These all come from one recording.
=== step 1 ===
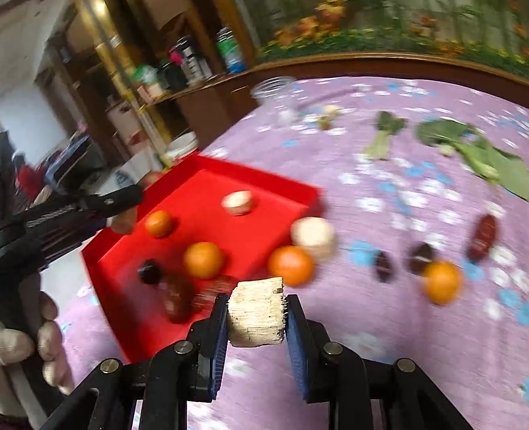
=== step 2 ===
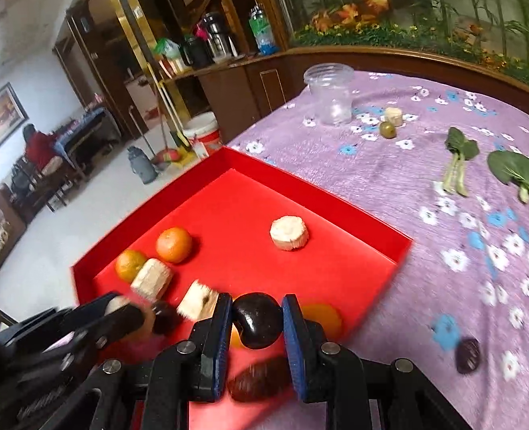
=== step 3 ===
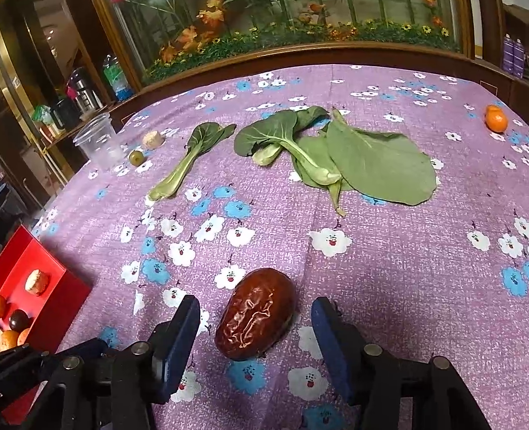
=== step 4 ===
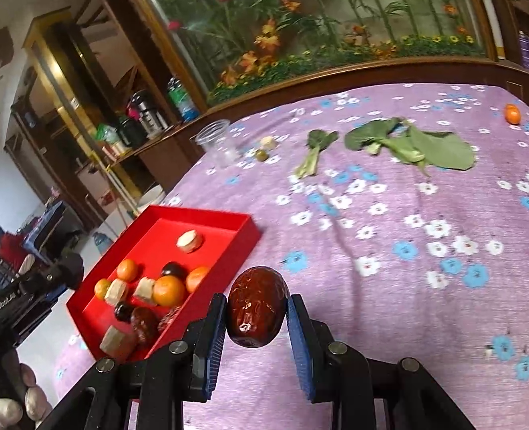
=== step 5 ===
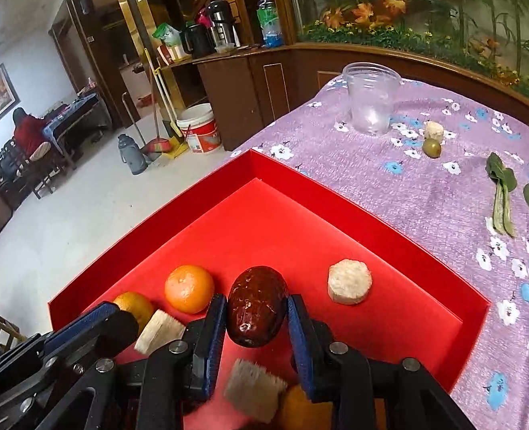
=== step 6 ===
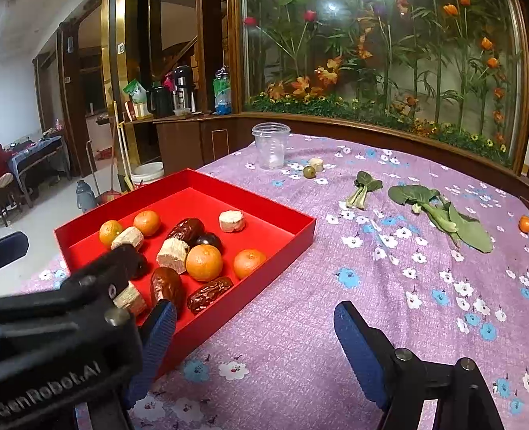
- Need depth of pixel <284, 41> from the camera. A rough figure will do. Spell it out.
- One hundred nineteen centimetres.
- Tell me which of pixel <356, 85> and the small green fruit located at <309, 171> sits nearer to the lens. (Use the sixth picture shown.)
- The small green fruit located at <309, 171>.
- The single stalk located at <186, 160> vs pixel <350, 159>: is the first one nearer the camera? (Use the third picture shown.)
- No.
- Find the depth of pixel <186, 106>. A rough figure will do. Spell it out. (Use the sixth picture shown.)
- One hundred sixty-five centimetres.
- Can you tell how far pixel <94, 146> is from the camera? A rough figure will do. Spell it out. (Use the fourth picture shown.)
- One hundred seventy-six centimetres.
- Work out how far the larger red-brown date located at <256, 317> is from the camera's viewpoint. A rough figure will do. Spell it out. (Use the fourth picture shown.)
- Ten centimetres.
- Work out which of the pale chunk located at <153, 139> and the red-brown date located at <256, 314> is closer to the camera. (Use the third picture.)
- The red-brown date.
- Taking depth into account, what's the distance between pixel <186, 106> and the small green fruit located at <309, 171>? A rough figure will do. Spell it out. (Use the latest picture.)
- One hundred fifty-six centimetres.
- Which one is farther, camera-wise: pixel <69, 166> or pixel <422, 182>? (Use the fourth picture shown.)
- Pixel <69, 166>.
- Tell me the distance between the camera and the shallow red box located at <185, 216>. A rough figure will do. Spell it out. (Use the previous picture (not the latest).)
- Twenty-one centimetres.
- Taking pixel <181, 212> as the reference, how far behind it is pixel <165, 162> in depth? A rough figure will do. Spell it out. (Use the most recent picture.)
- One hundred thirty-nine centimetres.
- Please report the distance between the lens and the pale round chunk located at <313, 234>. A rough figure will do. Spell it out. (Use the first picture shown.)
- Twenty centimetres.
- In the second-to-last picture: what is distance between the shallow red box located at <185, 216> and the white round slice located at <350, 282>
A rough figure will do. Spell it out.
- Fourteen centimetres.
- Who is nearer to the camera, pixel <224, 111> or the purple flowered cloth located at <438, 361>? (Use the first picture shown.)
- The purple flowered cloth located at <438, 361>.
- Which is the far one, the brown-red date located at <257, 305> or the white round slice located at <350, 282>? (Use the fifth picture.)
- The white round slice.
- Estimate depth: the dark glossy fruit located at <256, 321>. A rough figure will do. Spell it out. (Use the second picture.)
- Eleven centimetres.
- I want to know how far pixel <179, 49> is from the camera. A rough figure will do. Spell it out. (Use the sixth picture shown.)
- One hundred sixty-seven centimetres.
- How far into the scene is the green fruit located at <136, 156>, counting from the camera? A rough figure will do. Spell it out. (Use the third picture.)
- Thirty-one centimetres.
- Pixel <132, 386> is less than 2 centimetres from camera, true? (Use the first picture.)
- No.
